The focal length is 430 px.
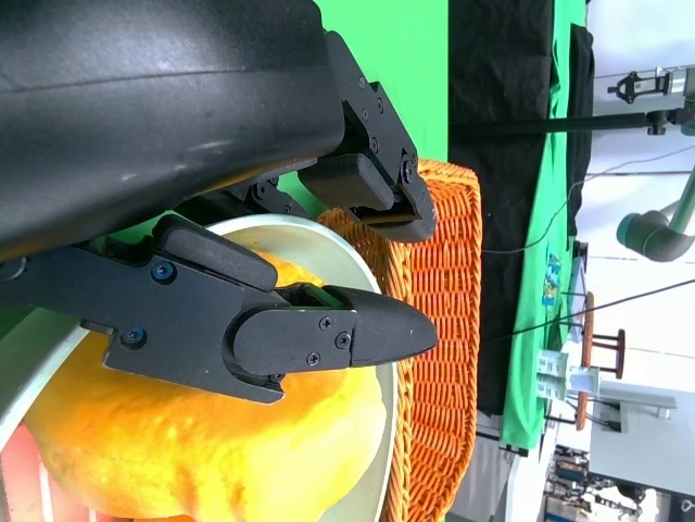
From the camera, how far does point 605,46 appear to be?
4.904ft

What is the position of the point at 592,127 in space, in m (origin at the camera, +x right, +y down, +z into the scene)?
(0.397, -0.224, 0.710)

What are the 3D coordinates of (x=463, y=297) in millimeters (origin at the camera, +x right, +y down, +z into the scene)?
(104, 34, 414)

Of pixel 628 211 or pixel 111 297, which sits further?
pixel 628 211

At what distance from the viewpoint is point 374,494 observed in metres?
0.225

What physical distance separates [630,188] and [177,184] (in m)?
1.838

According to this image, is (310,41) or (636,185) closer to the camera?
(310,41)

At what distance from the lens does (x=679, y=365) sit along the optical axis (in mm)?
1705

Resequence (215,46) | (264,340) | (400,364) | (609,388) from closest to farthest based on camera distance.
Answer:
(215,46)
(264,340)
(400,364)
(609,388)

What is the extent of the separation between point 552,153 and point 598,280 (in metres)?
1.188

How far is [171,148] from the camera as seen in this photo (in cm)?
6.5

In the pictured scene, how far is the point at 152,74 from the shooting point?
2.43 inches

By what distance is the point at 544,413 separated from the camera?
945 millimetres

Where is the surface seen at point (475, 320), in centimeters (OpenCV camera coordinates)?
(11.6, 5.6, 41.3)

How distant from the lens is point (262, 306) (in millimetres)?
97

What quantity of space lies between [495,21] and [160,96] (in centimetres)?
85.5

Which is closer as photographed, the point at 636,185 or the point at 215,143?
the point at 215,143

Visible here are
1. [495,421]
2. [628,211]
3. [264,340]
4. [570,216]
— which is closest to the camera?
[264,340]

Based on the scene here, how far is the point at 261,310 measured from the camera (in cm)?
9.5

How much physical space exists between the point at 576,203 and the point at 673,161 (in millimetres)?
630

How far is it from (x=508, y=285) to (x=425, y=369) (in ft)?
1.619

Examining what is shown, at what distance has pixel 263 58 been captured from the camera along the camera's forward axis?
0.078m

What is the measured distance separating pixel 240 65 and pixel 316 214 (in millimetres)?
227
